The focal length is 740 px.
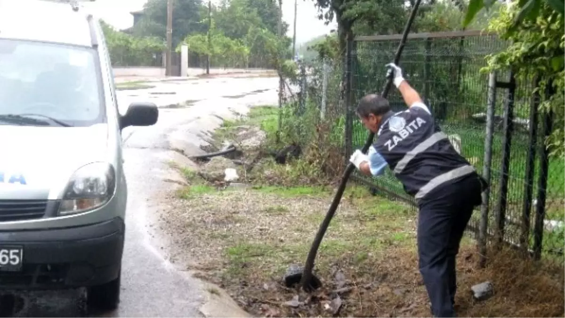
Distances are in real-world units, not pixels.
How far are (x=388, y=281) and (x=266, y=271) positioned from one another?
3.32 feet

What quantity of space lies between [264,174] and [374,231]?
3.59 metres

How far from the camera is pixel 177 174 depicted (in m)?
10.9

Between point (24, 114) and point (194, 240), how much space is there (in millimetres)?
2393

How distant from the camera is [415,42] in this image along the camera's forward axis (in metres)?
7.64

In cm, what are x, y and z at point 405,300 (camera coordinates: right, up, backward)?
(92, -106, -557)

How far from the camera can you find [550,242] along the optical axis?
207 inches

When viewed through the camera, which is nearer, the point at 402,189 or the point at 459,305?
the point at 459,305

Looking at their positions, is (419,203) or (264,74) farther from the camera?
(264,74)

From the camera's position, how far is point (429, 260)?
4719mm

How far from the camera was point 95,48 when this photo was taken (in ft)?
18.7

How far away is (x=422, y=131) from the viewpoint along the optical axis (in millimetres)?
4766

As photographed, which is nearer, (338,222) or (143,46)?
(338,222)

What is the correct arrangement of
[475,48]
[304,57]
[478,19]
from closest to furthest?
[478,19] → [475,48] → [304,57]

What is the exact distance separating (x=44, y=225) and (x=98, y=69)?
1634mm

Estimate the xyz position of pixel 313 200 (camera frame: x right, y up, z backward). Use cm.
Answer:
(38, -50, -896)

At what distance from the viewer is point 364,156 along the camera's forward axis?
5.05 m

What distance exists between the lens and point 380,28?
14953 mm

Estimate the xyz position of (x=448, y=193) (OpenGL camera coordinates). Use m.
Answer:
(1.03, -0.22, -4.62)

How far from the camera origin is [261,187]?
9.80 m

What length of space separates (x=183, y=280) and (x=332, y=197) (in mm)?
3524

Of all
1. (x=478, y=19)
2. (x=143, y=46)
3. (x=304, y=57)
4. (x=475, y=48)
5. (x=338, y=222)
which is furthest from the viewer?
(x=143, y=46)

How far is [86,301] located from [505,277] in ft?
9.83
